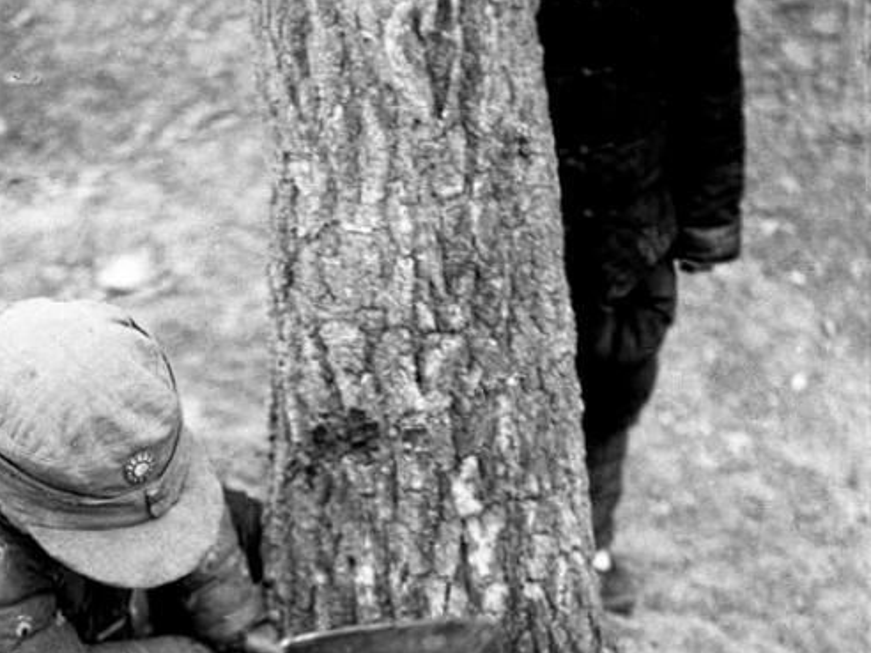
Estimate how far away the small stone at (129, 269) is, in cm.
451.2
